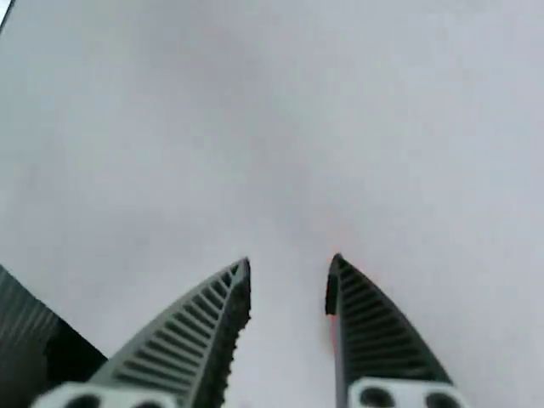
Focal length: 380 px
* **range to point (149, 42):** 9.2 in.
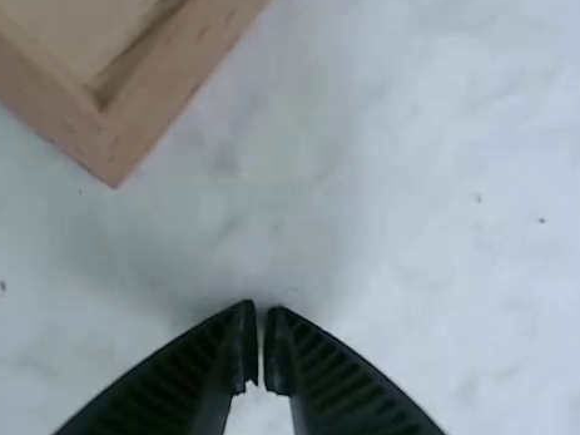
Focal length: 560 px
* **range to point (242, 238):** 4.4 in.
